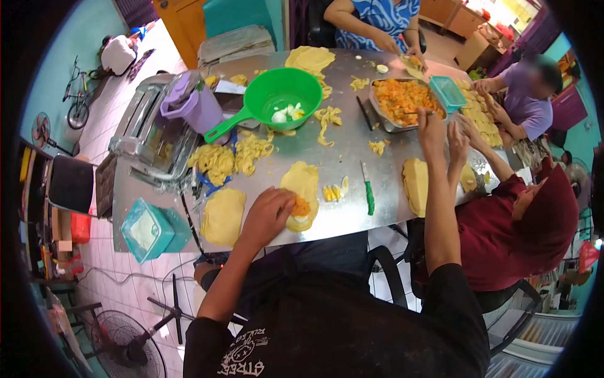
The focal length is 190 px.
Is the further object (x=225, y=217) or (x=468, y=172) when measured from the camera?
(x=468, y=172)

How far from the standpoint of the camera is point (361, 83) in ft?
1.892

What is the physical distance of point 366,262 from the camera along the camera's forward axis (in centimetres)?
55.3

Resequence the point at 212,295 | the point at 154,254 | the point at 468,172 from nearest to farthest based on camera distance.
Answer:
1. the point at 212,295
2. the point at 154,254
3. the point at 468,172

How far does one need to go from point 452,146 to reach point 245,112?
0.582 metres

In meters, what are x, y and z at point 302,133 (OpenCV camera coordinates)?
(-0.022, -0.161, 0.524)

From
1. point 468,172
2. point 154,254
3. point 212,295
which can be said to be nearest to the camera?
point 212,295

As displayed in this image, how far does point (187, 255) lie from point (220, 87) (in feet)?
3.568

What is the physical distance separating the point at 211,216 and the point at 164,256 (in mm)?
1023

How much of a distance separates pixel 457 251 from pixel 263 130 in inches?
22.24

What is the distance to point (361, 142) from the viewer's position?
1.749 feet

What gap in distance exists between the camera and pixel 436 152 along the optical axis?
353mm

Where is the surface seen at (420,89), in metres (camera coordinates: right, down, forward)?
(0.398, -0.368, 0.545)

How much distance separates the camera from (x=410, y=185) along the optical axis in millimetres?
495

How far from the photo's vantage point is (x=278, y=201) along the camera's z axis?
386 millimetres

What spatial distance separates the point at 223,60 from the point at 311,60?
48.2cm

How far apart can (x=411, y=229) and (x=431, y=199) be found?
0.383 meters

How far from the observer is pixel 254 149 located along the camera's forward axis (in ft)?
1.600

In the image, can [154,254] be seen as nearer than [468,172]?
Yes

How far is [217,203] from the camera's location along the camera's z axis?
0.461 metres

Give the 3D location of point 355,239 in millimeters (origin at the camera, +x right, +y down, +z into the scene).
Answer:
(151, 161, 628)

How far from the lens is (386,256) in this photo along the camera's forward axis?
0.505 meters
